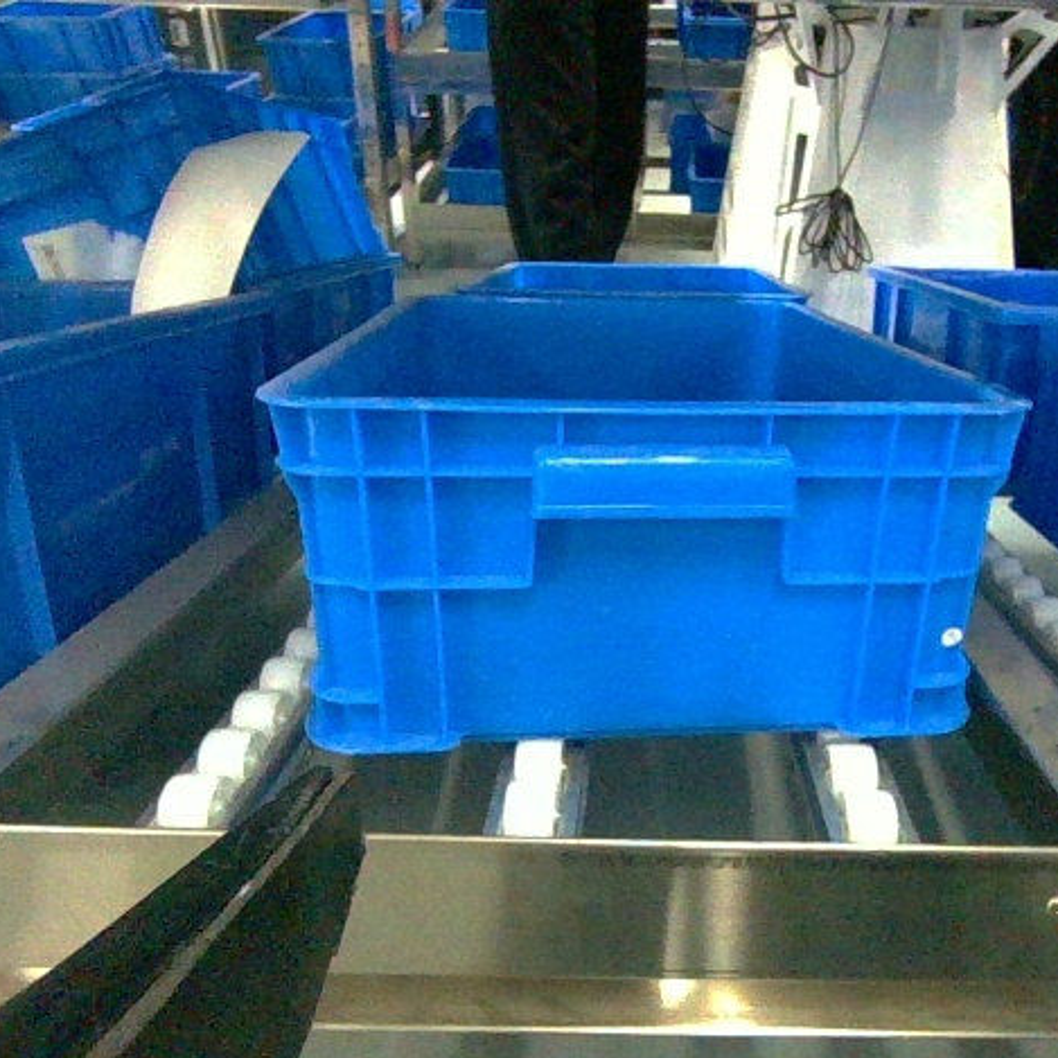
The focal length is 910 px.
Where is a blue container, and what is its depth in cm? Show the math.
Location: (709, 529)
Opposite edges: (303, 528), (988, 504)
Apparent size = √((988 − 303)² + (528 − 504)²) = 685 px
Physical size ≈ 29.3 cm
Distance = focal length × physical size / apparent size = 910 × 29.3 / 685 = 38.9 cm
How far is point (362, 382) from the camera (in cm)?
49.8
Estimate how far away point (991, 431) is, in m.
0.384
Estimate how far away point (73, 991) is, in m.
0.068
